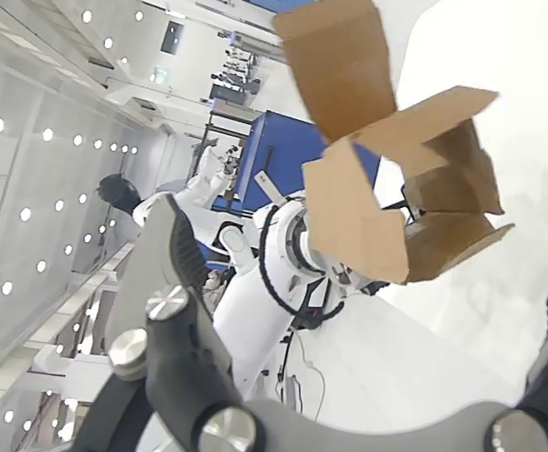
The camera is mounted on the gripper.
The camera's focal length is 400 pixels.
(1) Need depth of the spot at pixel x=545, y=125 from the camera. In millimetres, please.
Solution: 401 millimetres.
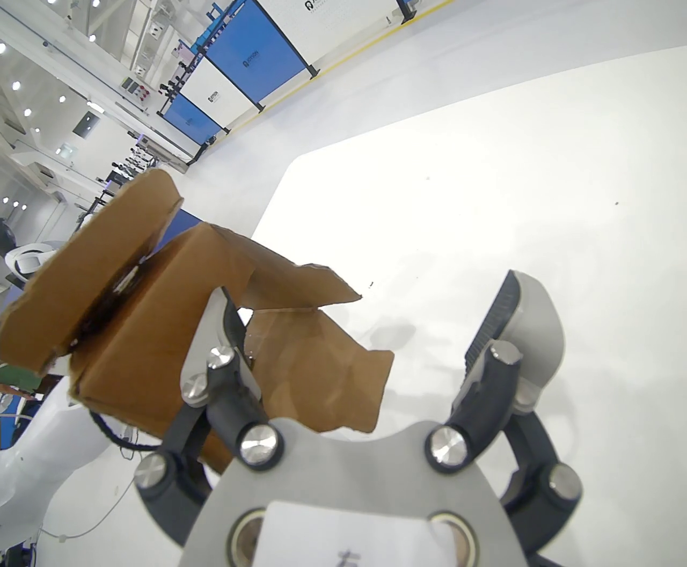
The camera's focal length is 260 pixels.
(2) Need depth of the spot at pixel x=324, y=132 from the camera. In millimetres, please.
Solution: 2434 millimetres.
